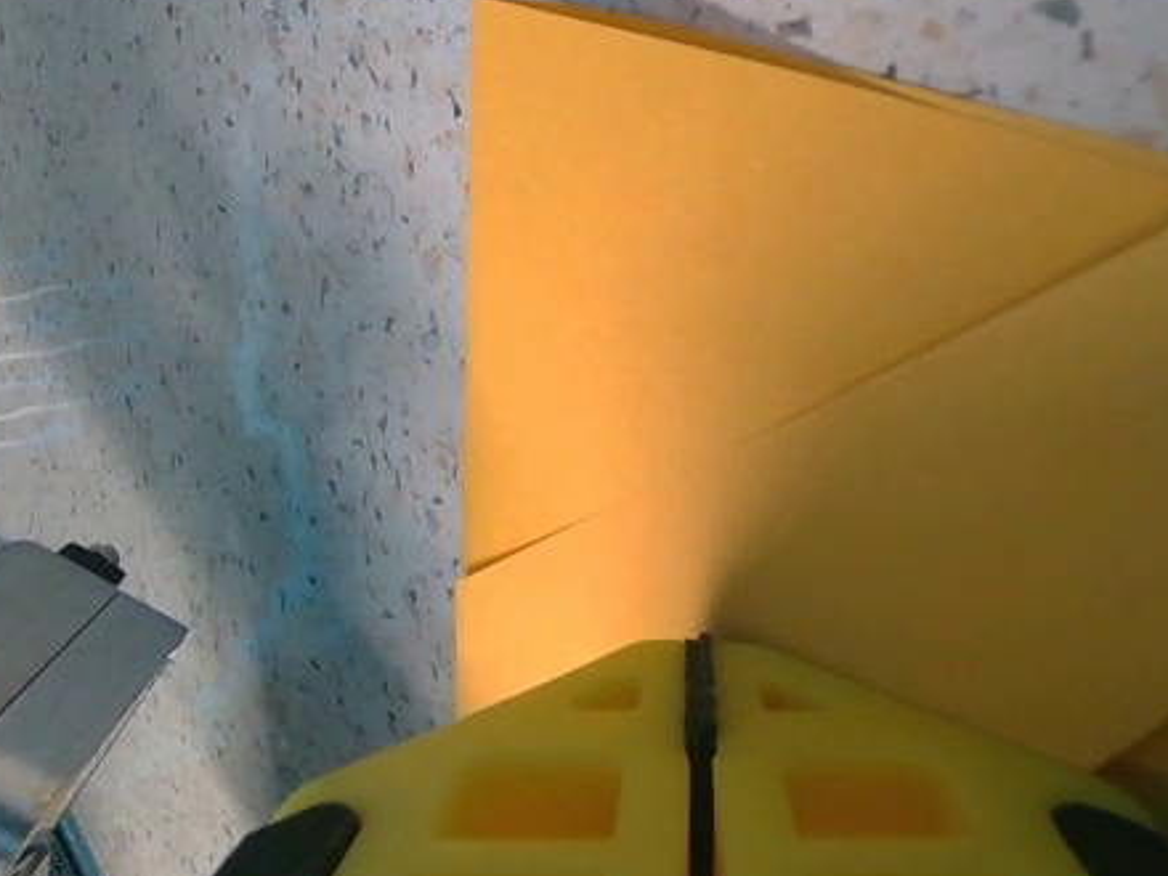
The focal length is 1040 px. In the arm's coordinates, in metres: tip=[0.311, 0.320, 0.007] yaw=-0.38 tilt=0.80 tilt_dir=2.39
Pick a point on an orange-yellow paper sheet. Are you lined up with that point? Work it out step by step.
Orange-yellow paper sheet: pixel (694, 553)
Spot straight below the gripper: (729, 682)
Error right in the picture ≈ -0.001 m
Error up in the picture ≈ 0.014 m
Picture right, in the arm's axes = (cos(yaw), sin(yaw)) = (cos(-0.38), sin(-0.38)) = (0.929, -0.371)
Picture up, in the arm's axes = (-sin(yaw), cos(yaw)) = (0.371, 0.929)
Move = error right * picture right + error up * picture up = -0.001 * (0.929, -0.371) + 0.014 * (0.371, 0.929) = (0.004, 0.013) m
Goal = tip + move = (0.311, 0.320) + (0.004, 0.013) = (0.315, 0.333) m
Distance to move = sqrt(0.004^2 + 0.013^2) = 0.014 m
Lined up (within 0.02 m)? 0.014 < 0.02, so yes
